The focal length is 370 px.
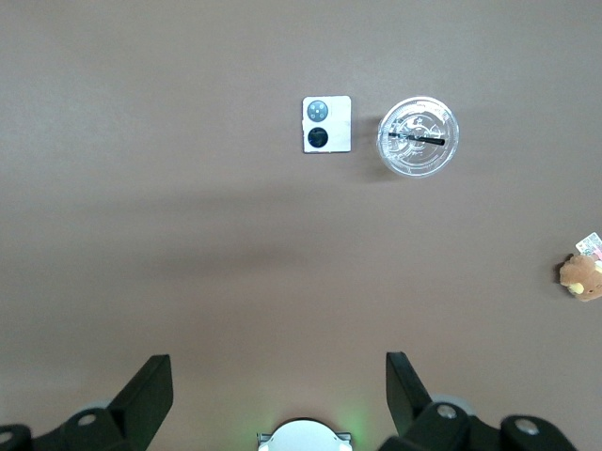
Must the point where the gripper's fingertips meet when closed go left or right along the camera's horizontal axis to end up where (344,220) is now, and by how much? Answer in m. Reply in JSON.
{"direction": "right", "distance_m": 0.080}

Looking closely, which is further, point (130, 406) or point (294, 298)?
point (294, 298)

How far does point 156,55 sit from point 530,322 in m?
0.775

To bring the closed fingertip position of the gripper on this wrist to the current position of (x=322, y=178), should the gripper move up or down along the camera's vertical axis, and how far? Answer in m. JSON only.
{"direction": "up", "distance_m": 0.140}

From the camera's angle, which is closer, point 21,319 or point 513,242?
point 513,242

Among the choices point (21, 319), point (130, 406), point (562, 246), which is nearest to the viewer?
point (130, 406)

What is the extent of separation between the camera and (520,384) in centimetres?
67.5

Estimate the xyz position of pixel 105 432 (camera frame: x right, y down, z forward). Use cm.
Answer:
(-5.3, 5.6, 9.7)

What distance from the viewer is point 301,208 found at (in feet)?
2.003

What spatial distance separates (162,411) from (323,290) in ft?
1.693

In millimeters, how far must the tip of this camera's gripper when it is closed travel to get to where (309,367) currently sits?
560

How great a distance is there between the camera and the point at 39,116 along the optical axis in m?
0.590

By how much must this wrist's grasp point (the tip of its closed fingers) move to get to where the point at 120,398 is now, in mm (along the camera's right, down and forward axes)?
(-48, -5, -48)

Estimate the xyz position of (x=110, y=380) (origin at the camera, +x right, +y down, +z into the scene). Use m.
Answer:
(-0.379, 0.301, 0.708)

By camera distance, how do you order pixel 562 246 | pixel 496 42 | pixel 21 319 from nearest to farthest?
pixel 496 42 → pixel 562 246 → pixel 21 319

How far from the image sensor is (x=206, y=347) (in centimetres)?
68.2

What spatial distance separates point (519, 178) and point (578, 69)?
175 millimetres

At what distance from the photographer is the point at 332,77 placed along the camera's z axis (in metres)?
0.559

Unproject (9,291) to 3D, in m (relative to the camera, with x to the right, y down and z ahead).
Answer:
(-0.544, 0.120, 0.668)

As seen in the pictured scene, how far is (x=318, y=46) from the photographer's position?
54.9 centimetres

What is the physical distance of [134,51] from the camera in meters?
0.561

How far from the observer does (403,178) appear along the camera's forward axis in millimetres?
592

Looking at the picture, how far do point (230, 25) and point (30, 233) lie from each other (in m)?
0.498

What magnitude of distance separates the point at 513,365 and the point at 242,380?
1.663 feet

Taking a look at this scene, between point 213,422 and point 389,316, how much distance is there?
0.412 metres

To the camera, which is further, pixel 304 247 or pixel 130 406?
pixel 304 247

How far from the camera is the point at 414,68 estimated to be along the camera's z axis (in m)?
0.551
